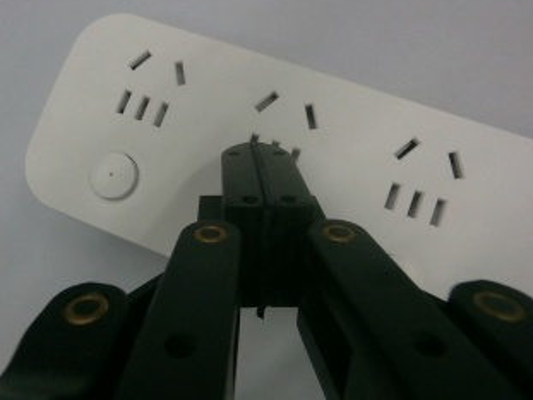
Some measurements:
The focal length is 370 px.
The round button: how wide in mm? Digits only.
Answer:
14
How far off is the white power strip @ [341, 143] from the round button @ [113, 174] in mm? Digits only.
Answer:
68
